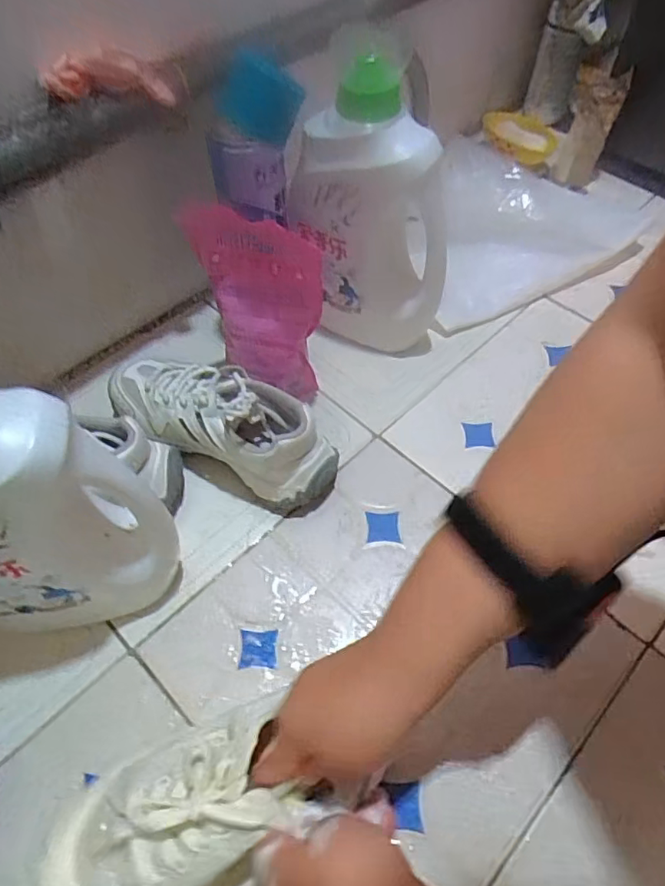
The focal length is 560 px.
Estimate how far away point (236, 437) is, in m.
0.496
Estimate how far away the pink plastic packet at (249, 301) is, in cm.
53.0
